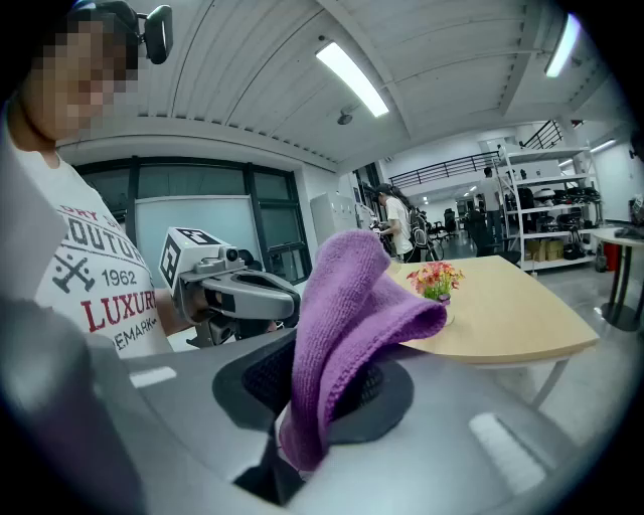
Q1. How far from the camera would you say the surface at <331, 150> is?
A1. Roughly 9.8 feet from the viewpoint.

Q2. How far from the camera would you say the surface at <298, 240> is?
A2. Roughly 10.3 feet from the viewpoint.

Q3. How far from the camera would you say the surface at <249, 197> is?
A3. Roughly 7.9 feet from the viewpoint.

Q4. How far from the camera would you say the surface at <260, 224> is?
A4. Roughly 8.1 feet from the viewpoint.

